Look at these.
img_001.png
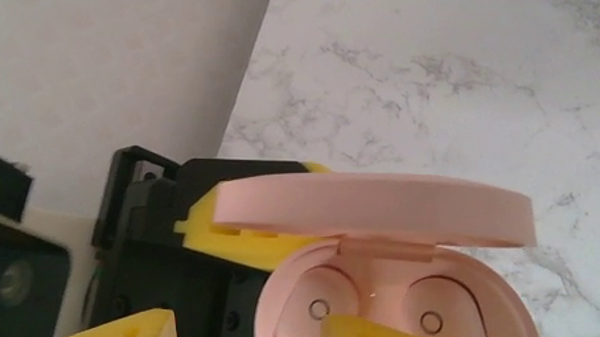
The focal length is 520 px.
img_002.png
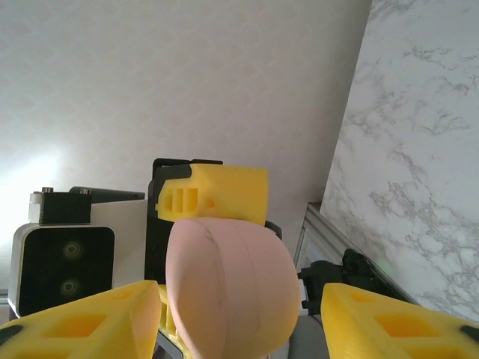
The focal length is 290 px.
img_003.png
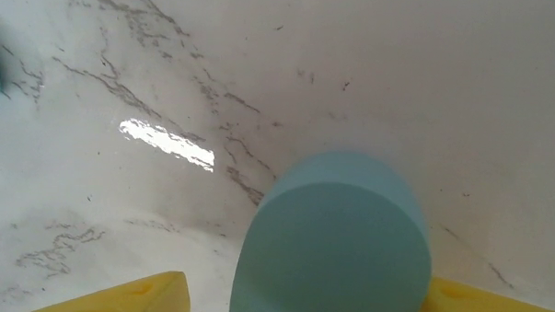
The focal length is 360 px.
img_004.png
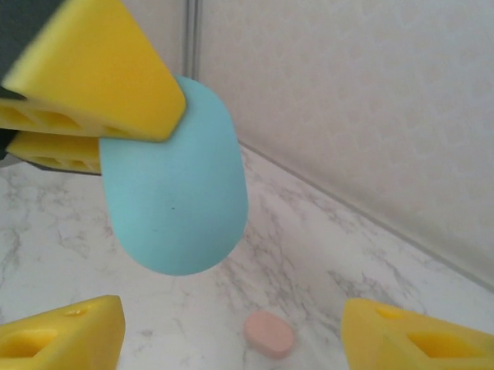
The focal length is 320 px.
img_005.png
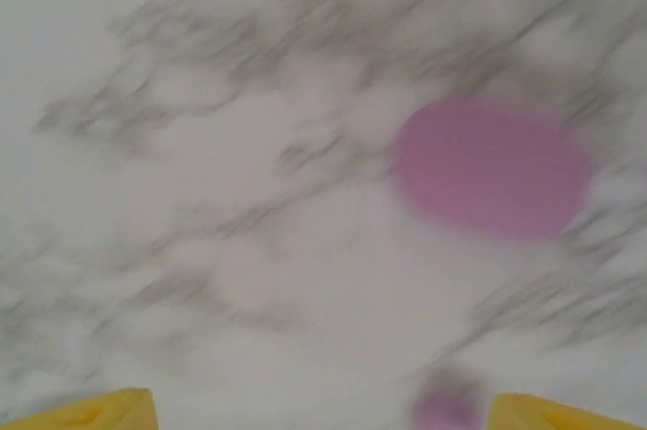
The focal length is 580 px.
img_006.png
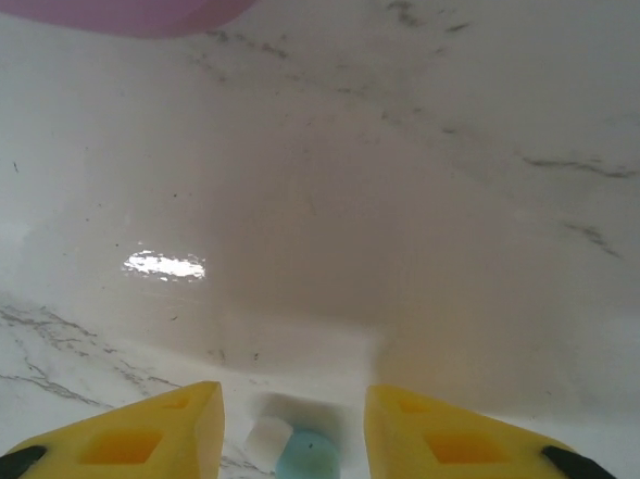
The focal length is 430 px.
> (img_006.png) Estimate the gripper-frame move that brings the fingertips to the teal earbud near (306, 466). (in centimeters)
Right by 0.2 cm, down by 1.8 cm, back by 0.4 cm.
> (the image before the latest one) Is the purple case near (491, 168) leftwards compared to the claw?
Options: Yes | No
No
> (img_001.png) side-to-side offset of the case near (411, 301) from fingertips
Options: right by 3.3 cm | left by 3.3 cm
right by 3.3 cm
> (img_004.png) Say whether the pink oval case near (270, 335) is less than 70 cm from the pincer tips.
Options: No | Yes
Yes
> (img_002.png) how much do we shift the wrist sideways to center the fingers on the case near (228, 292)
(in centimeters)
Left by 0.4 cm.
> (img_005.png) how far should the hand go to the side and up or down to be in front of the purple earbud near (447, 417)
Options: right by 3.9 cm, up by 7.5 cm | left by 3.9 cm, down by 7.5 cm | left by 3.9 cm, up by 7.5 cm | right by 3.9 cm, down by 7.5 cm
right by 3.9 cm, down by 7.5 cm
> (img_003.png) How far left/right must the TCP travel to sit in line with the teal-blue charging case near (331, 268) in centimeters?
Right by 0.7 cm.
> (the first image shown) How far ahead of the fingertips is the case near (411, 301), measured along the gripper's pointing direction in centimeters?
1.1 cm.
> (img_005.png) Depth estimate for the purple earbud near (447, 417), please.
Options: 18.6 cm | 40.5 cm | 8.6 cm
18.6 cm
